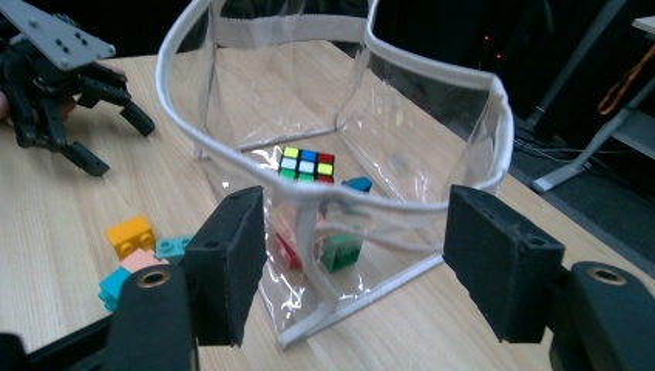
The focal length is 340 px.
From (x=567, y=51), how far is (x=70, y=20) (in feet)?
7.450

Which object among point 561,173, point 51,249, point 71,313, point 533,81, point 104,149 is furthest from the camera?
point 533,81

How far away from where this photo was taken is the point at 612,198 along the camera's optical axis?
5.481 feet

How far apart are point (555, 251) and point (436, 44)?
1.763 meters

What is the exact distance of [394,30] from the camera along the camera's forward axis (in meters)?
1.653

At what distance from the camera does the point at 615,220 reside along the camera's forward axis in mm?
1552

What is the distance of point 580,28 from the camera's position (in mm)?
1763

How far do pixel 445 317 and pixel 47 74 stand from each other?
0.435 metres

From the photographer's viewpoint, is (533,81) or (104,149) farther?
(533,81)

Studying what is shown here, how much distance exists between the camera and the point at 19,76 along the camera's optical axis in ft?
1.018

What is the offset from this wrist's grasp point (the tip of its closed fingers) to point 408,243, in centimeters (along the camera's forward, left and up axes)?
(25.6, -8.1, -5.4)

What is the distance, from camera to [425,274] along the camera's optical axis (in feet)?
1.129

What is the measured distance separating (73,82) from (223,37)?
0.187 m

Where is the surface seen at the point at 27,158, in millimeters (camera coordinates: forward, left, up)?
(357, 320, 30)

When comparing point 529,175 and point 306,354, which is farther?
point 529,175

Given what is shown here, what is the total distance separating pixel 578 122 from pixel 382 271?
6.921 feet

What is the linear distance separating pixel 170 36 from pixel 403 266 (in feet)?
0.935

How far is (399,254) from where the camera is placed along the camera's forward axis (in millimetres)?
356

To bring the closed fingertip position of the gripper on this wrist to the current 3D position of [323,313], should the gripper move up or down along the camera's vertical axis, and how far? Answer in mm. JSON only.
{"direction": "down", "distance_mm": 89}

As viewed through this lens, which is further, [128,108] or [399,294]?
[128,108]

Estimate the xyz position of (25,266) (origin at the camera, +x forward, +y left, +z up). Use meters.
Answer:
(0.276, 0.249, -0.066)

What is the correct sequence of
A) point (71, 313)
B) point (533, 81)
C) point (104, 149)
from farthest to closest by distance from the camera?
point (533, 81) → point (104, 149) → point (71, 313)

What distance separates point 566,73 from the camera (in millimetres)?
1899

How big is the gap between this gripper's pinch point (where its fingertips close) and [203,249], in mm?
57

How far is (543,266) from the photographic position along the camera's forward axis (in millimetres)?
67

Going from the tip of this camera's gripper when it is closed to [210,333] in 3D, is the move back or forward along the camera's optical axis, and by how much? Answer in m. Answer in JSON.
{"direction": "back", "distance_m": 0.041}

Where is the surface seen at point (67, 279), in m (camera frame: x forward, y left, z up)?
(0.275, 0.214, -0.076)
